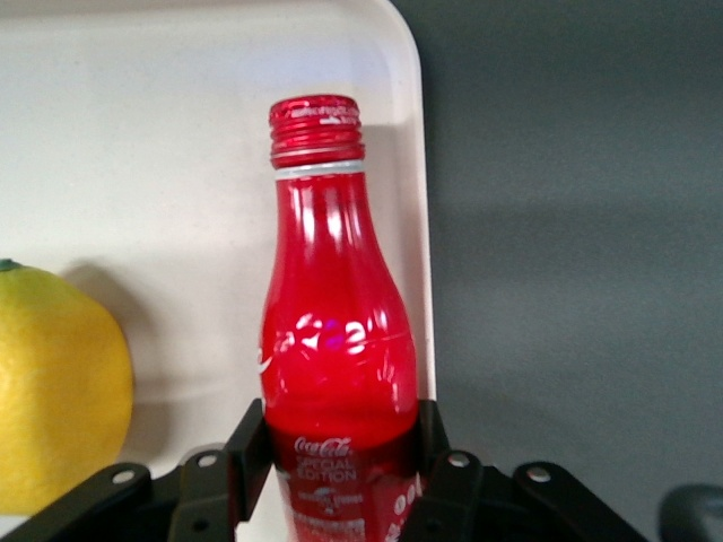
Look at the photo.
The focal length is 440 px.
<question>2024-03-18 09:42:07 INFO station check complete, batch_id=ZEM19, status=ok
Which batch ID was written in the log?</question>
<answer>The batch ID in the log is ZEM19.</answer>
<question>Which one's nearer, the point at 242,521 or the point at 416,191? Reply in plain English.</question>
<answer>Measured from the camera, the closer of the point at 242,521 and the point at 416,191 is the point at 242,521.</answer>
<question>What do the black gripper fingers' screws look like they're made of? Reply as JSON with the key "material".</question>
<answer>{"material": "metal"}</answer>
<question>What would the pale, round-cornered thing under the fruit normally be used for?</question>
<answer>Holding or carrying items</answer>
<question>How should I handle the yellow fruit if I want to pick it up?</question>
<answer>Grip it gently around its middle so you don't bruise or squash it.</answer>
